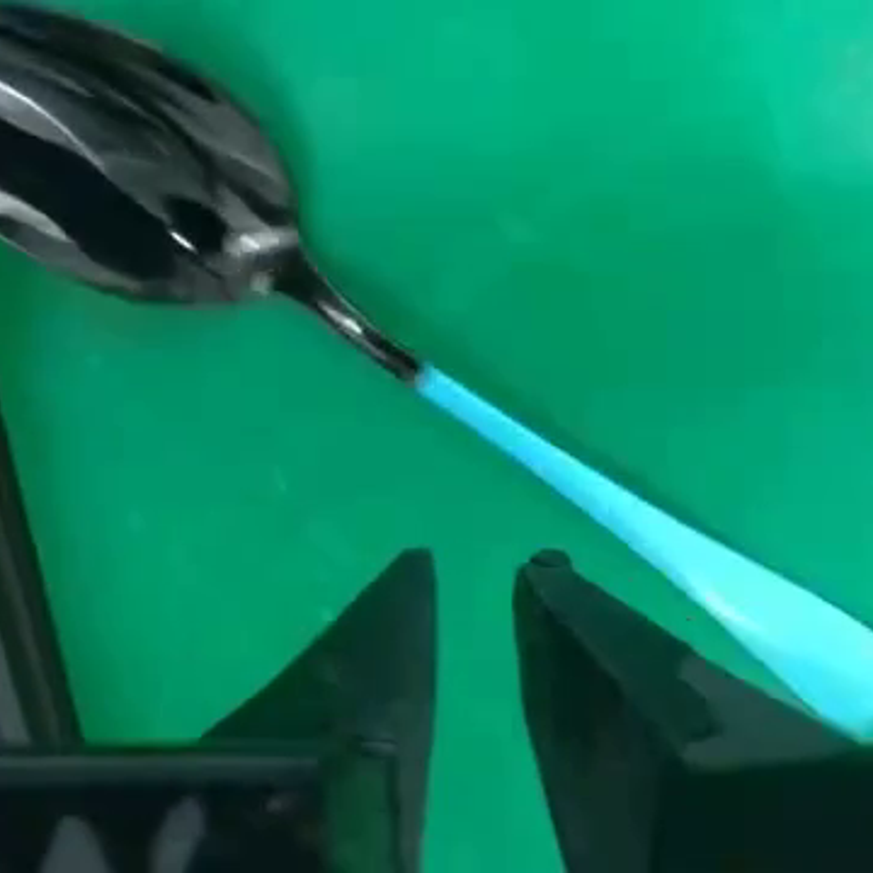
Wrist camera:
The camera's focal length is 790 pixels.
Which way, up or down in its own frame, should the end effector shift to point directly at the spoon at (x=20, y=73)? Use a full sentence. In the end effector's frame, pointing straight at the spoon at (x=20, y=73) requires the gripper to move up.
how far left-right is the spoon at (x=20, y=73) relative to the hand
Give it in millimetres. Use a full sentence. The sideways correction needed to align the end effector with the spoon at (x=20, y=73) is 76 millimetres to the left.
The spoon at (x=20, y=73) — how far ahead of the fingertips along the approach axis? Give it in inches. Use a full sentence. To be level with the spoon at (x=20, y=73), the gripper must still advance 2.0 inches.
